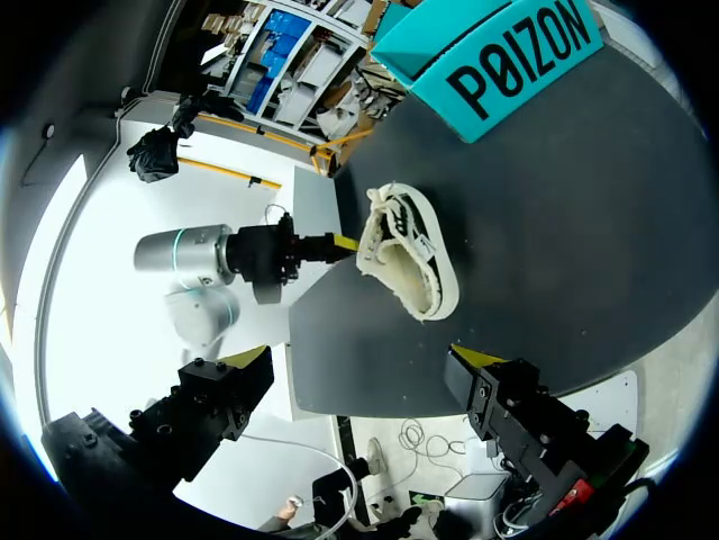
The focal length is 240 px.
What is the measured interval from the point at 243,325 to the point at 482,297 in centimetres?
158.0

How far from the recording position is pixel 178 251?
0.27 metres

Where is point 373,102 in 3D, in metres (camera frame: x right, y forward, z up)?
(0.097, 1.517, 1.268)

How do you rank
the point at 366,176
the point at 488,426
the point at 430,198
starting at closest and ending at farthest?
the point at 488,426, the point at 430,198, the point at 366,176

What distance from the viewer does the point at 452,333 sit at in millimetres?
317

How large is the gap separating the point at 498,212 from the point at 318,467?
2012 millimetres

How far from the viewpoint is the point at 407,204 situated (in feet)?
1.08

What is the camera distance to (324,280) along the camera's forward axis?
25.57 inches

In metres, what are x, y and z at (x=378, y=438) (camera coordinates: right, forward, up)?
(0.120, 1.346, -1.196)

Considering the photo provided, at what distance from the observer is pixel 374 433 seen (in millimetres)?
1379

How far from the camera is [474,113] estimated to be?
0.895ft

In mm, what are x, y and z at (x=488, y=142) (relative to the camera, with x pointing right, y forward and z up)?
(205, 303, 201)

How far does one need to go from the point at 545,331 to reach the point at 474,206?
20.4cm

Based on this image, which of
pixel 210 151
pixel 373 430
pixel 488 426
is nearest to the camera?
pixel 488 426

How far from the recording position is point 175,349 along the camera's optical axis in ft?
3.65

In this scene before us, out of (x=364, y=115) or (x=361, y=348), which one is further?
(x=364, y=115)

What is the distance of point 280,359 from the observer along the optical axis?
3.990 feet

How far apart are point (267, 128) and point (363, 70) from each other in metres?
1.21

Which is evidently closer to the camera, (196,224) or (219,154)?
(196,224)

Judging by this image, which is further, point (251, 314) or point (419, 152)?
point (251, 314)

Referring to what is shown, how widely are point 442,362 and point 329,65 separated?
7.440ft

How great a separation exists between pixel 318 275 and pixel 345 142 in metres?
2.06

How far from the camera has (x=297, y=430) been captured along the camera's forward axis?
1390 millimetres
